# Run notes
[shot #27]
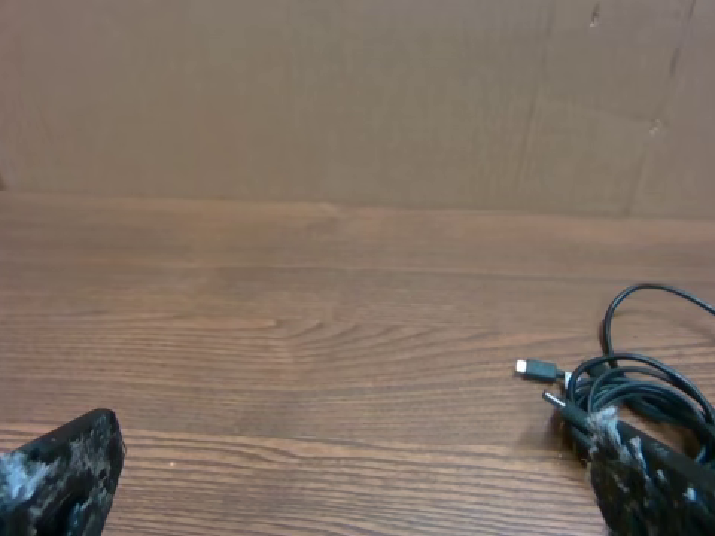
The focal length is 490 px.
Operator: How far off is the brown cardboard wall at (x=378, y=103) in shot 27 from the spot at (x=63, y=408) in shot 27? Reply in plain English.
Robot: That's roughly 43.3 centimetres.
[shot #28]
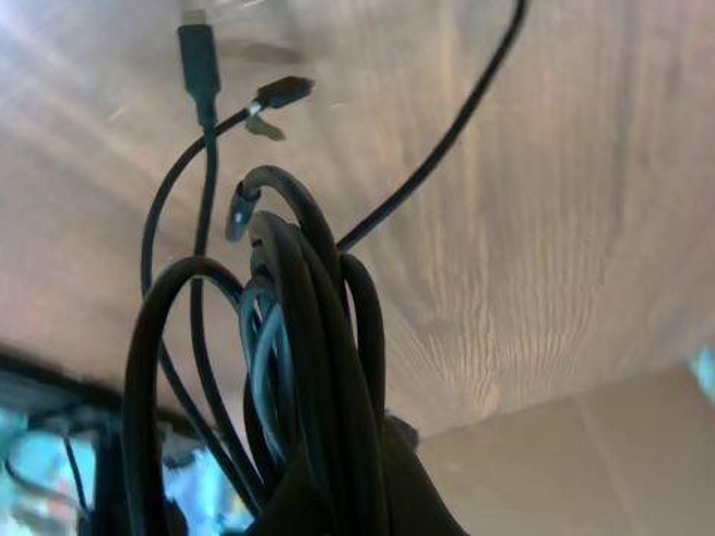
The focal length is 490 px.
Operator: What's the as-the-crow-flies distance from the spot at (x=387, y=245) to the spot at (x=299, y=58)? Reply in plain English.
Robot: They're about 16.6 centimetres apart.
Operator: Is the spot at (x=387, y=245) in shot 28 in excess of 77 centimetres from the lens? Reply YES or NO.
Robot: NO
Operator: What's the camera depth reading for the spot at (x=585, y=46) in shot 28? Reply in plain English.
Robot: Its depth is about 24.1 centimetres.
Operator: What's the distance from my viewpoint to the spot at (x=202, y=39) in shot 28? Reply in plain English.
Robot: About 19.8 centimetres.
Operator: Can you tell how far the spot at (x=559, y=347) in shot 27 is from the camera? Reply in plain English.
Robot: Roughly 37.8 centimetres.
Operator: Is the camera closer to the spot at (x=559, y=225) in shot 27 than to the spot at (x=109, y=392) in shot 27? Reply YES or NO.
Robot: NO
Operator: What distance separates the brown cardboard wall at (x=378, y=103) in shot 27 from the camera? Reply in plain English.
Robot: Somewhere near 56.2 centimetres.
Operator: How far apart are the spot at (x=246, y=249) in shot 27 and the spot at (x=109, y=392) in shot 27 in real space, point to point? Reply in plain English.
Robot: That's roughly 21.5 centimetres.
